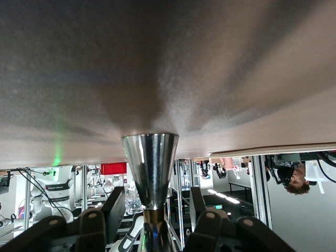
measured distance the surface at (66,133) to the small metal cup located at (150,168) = 5 centimeters.
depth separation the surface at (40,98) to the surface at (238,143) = 23 centimeters.
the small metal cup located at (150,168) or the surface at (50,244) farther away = The small metal cup located at (150,168).
